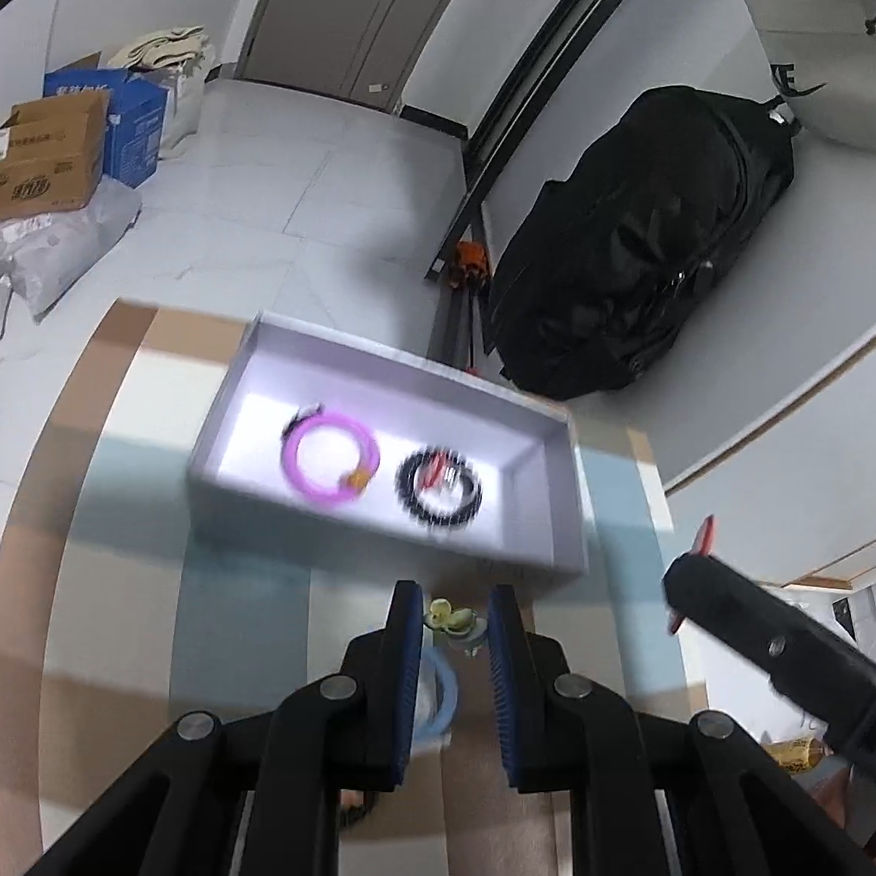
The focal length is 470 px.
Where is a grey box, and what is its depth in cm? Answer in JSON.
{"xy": [526, 541], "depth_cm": 26.6}
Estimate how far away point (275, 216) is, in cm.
99.5
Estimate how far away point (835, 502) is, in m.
0.564
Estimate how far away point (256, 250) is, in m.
0.909
